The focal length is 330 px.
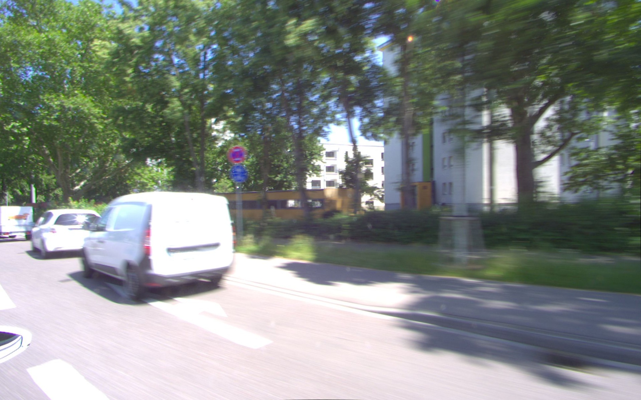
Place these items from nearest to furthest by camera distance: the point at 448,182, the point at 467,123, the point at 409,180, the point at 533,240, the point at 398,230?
the point at 467,123 → the point at 533,240 → the point at 398,230 → the point at 409,180 → the point at 448,182

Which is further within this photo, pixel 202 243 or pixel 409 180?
pixel 409 180

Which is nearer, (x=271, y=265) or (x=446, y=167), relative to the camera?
(x=271, y=265)

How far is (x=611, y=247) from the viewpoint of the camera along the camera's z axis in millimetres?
8477

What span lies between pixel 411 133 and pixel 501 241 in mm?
5025

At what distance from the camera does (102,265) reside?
6.32 m

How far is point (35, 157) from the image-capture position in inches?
1254

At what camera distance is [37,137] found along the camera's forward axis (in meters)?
26.4

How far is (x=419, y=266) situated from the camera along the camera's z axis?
7177 mm

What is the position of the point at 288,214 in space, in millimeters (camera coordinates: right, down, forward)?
(-1853, 494, 19053)

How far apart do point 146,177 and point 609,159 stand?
114ft

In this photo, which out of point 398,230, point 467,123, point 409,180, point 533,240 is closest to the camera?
point 467,123

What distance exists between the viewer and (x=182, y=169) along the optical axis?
64.2 ft

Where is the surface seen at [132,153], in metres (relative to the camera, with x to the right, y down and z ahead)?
(-11.50, -3.11, 20.02)

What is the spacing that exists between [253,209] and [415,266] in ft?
48.1

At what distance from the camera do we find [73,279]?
23.0ft

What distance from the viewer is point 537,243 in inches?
368

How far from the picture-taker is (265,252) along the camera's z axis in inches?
392

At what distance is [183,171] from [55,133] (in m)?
13.2

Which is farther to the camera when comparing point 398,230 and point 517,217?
point 398,230

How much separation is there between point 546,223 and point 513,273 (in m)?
4.30

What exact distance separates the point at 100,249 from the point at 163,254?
2.19 meters

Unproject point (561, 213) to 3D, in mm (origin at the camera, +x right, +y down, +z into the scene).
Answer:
(7099, 213, 9685)
